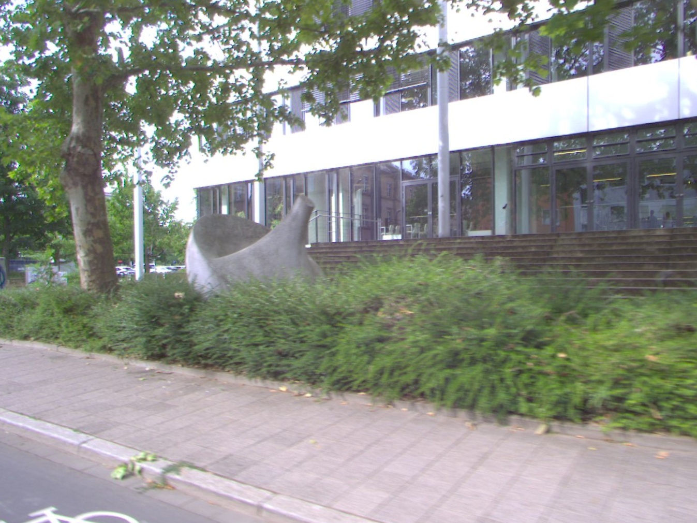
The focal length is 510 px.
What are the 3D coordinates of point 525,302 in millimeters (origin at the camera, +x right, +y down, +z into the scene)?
(1602, 350, 4463)

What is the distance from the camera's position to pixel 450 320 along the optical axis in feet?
15.5

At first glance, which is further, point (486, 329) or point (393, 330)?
point (393, 330)

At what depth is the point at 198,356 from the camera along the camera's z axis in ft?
22.6

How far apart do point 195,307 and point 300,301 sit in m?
1.73

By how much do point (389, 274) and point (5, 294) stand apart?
937cm

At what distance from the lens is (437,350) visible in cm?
460

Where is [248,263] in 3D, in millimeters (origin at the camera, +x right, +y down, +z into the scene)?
(-1475, 30, 7686)

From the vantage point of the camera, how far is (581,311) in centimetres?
514

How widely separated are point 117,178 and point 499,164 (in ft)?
41.5

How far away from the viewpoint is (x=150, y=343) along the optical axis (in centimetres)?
735

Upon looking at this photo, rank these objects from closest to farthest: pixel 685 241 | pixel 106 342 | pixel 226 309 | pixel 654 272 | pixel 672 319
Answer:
pixel 672 319, pixel 226 309, pixel 106 342, pixel 654 272, pixel 685 241

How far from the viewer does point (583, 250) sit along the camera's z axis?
1114 cm

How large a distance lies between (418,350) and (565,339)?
1.31 m

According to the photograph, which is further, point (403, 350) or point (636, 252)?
point (636, 252)

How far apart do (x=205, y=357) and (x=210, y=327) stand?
31.2 inches

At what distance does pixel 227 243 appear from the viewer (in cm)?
875

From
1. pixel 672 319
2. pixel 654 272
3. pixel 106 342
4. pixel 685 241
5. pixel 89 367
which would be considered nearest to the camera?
pixel 672 319

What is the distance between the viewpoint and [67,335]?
8.77m

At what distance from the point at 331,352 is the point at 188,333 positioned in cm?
251

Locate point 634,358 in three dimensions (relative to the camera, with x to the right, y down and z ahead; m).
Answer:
(2.20, 0.71, 3.75)

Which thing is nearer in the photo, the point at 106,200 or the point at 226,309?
the point at 226,309

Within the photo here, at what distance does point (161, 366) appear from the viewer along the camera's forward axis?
718 cm
